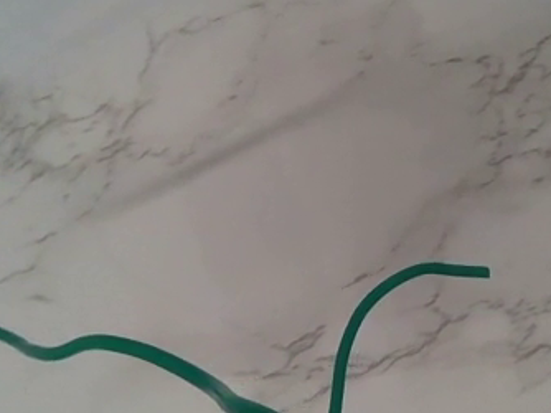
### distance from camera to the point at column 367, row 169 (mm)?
The camera is 196 mm from the point at column 367, row 169.

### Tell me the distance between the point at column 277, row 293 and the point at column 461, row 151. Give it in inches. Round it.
About 3 in, straight-line.

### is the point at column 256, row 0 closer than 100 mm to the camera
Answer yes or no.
no

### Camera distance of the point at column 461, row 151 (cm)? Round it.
It's roughly 19 cm from the lens.

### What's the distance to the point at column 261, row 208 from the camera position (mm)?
207 mm from the camera.

